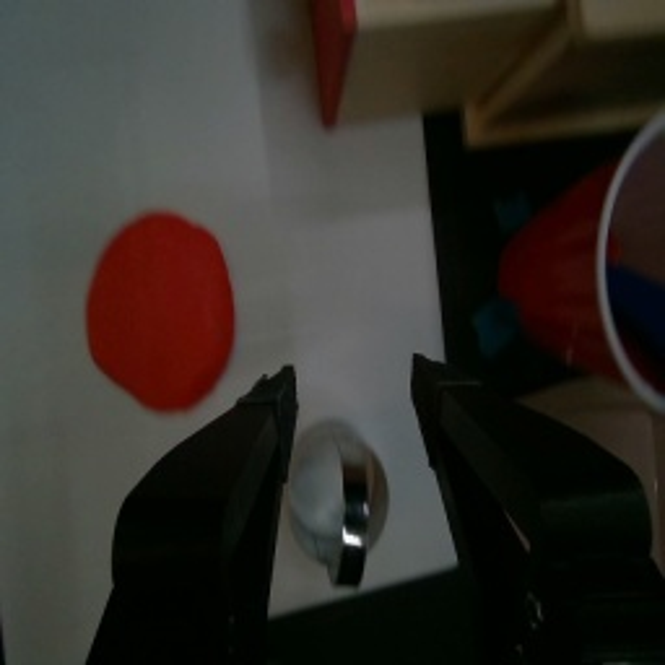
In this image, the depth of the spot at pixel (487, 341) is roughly 270 mm.
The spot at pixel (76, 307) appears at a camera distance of 246 mm.
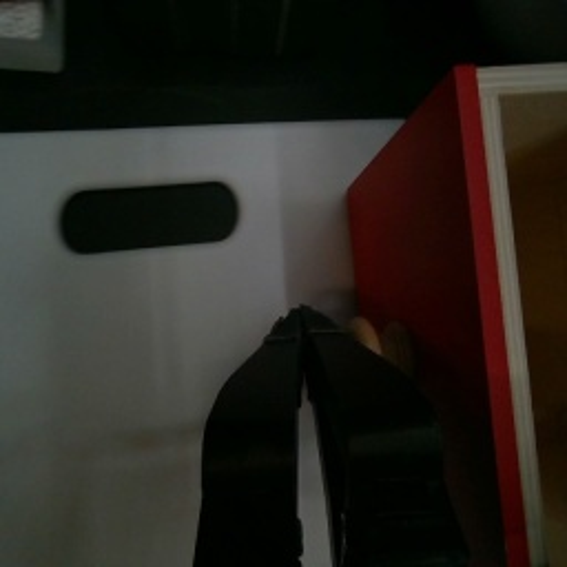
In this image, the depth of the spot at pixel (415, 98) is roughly 234 mm.
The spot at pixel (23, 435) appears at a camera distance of 176 mm.
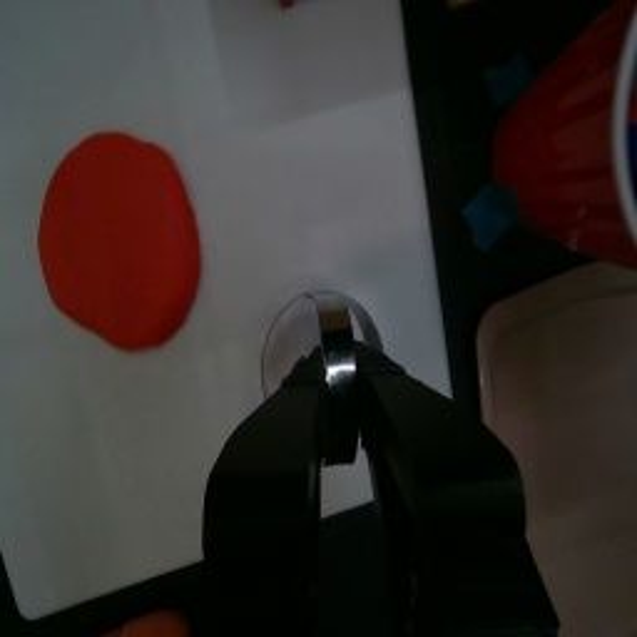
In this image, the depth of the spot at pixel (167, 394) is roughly 222 mm.
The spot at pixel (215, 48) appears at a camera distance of 206 mm.
